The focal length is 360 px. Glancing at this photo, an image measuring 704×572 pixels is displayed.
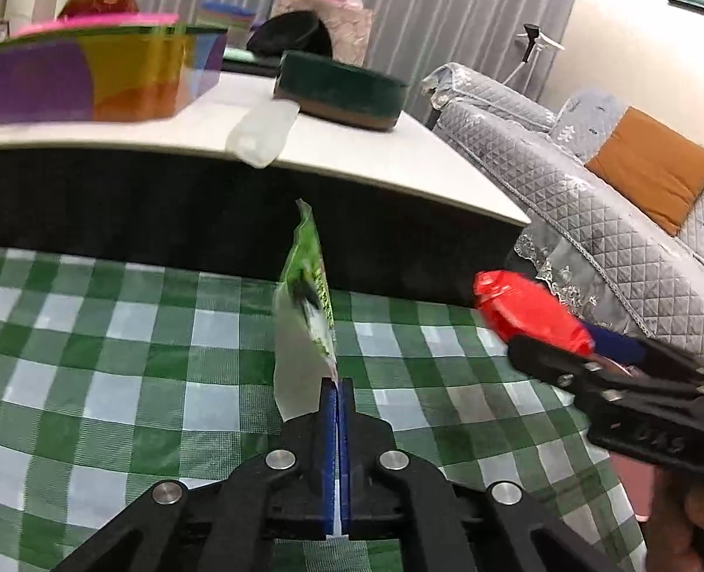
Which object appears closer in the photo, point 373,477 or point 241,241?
point 373,477

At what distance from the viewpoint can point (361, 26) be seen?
0.62 m

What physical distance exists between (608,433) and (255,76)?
0.63m

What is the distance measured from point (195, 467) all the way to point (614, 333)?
0.824 ft

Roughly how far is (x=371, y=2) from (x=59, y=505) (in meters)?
2.21

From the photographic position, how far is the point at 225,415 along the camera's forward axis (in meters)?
0.18

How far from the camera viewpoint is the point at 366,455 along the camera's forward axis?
0.08 meters

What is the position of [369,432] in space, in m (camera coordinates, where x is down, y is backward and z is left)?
(0.040, -0.094, -0.005)

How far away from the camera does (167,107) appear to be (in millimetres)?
221

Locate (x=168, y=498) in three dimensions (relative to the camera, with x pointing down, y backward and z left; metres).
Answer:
(0.044, -0.059, 0.038)

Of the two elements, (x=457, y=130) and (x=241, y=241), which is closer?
(x=241, y=241)

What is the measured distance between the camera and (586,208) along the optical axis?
2.411 ft

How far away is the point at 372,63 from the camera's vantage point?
177.8 cm

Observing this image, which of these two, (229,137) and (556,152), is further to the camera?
(556,152)

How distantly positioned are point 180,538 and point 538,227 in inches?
40.24

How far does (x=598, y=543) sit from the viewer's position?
161 millimetres

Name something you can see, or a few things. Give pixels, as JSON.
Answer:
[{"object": "green pouch", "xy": [306, 315]}]

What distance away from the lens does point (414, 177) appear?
0.26 meters
